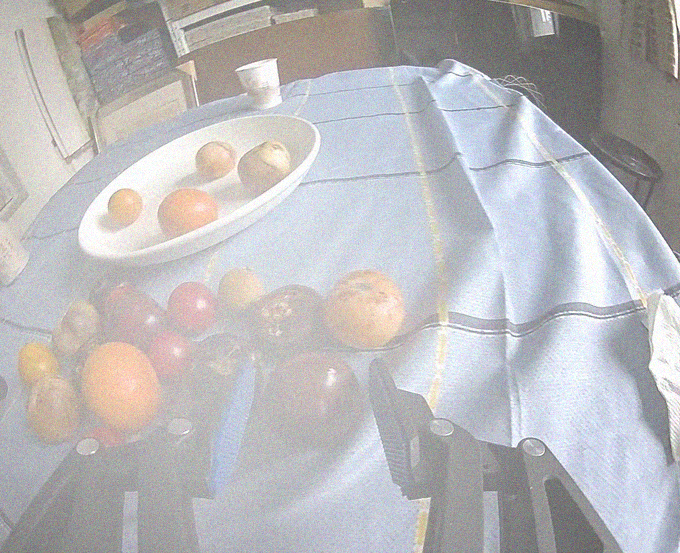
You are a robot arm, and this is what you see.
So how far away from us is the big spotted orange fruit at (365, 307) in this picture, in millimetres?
142mm

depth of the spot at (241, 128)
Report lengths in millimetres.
356mm

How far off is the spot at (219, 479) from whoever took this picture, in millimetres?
61mm

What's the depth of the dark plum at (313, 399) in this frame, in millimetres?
113mm

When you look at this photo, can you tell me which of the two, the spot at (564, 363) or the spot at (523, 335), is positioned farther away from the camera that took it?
The spot at (523, 335)

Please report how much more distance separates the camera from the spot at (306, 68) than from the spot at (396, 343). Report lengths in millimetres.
972mm

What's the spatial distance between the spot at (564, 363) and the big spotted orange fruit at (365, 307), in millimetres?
105mm

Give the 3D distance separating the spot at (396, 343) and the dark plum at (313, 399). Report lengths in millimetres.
56mm

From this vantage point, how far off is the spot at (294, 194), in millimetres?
271mm

